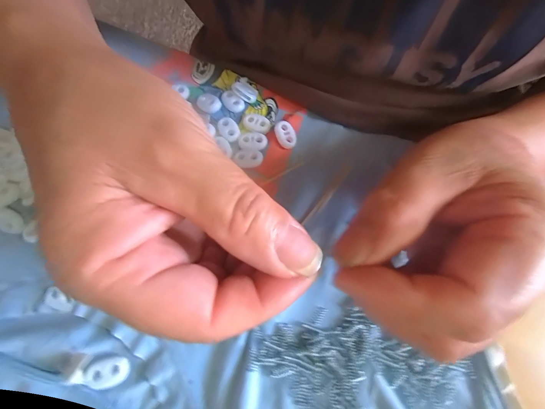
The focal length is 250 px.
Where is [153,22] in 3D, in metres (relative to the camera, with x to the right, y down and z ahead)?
(-0.455, -0.695, 0.974)

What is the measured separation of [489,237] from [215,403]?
0.156 meters

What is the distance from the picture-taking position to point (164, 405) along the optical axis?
0.146m

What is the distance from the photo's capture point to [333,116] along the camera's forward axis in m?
0.211

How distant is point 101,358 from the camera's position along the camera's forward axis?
0.151 metres

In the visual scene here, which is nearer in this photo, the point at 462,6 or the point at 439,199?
the point at 439,199

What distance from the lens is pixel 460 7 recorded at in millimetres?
129

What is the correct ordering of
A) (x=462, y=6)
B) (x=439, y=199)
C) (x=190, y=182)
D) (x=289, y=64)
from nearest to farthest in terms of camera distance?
(x=190, y=182) → (x=439, y=199) → (x=462, y=6) → (x=289, y=64)

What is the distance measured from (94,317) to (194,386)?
75mm

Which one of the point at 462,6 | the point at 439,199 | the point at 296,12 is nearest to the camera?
the point at 439,199

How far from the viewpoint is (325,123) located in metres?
0.213

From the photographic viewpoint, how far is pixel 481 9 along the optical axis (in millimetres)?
127

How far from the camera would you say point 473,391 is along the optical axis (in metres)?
0.151

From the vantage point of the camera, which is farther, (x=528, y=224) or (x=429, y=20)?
(x=429, y=20)

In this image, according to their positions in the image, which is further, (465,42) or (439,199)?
(465,42)

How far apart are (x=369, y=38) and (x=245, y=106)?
10.4 centimetres

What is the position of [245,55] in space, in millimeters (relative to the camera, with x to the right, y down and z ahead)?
(-22, -120, 206)

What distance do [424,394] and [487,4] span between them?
0.689 feet

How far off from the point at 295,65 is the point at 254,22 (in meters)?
0.038

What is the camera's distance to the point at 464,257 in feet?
0.261

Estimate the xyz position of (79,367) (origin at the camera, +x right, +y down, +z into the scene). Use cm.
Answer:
(-11.2, 9.5, 14.9)

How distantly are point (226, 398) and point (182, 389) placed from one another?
0.026 metres

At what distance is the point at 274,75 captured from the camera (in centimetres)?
20.3
